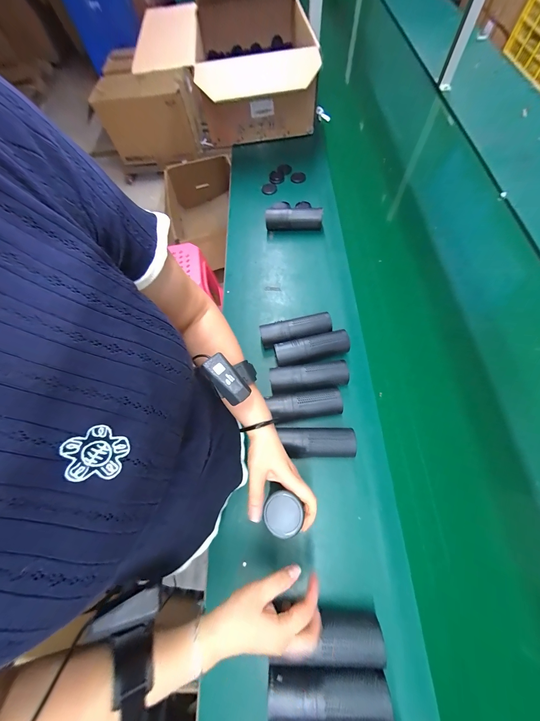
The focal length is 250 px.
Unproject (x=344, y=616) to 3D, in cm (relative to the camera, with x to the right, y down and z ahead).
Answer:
(11.2, 38.4, 36.9)

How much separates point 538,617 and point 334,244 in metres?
0.855

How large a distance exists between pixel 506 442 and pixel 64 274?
0.800m

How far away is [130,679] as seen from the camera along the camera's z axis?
23.8 centimetres

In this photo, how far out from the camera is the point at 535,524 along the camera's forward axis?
471 millimetres

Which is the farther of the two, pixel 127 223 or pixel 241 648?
pixel 241 648

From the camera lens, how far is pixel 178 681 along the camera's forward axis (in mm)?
256

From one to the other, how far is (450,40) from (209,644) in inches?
86.52

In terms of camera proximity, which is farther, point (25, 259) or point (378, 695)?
point (378, 695)

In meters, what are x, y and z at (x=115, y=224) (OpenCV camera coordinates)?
(-0.127, -0.112, 0.202)

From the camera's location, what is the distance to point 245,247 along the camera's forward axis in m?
0.751

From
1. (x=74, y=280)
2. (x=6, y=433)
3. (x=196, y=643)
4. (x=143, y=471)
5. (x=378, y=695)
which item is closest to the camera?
(x=6, y=433)

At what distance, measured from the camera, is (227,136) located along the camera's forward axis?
3.093 feet

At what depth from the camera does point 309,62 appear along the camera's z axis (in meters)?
0.710

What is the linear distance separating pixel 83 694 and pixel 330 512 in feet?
1.218

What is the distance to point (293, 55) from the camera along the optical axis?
29.42 inches

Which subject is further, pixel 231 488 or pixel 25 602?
pixel 231 488

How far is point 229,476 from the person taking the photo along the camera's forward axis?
377 mm

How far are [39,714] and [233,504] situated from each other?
29.0 cm

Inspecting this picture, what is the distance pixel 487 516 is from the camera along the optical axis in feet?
1.686

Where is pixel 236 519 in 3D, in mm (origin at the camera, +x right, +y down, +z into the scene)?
(-63, 297, 460)

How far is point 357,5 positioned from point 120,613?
278.4 centimetres

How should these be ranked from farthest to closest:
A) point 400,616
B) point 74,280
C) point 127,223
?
1. point 400,616
2. point 127,223
3. point 74,280
